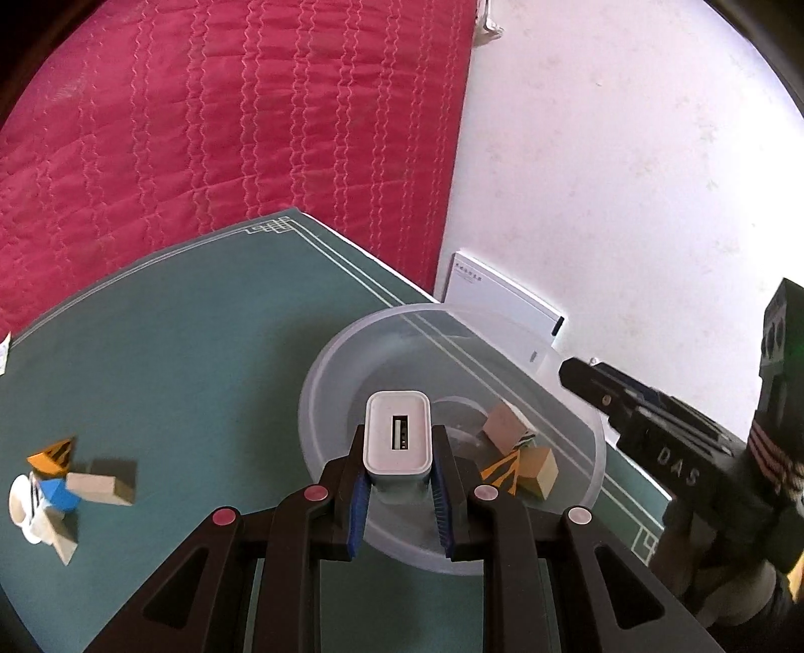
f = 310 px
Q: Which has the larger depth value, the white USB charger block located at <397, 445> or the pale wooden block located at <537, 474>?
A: The pale wooden block is deeper.
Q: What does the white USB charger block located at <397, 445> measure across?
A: 2.1 cm or so.
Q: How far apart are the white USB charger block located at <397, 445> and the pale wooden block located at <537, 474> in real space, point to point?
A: Straight line: 14.2 cm.
